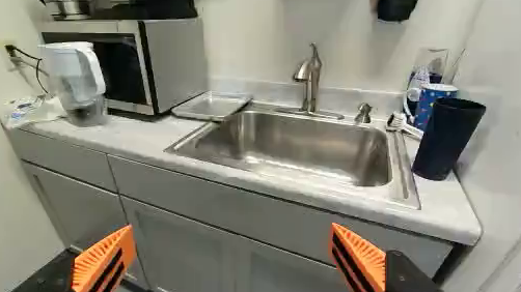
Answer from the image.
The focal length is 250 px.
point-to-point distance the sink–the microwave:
0.652 meters.
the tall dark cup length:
0.181 meters.
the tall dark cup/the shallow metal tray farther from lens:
The shallow metal tray.
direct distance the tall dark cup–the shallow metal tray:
0.712 meters.
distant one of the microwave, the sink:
The sink.
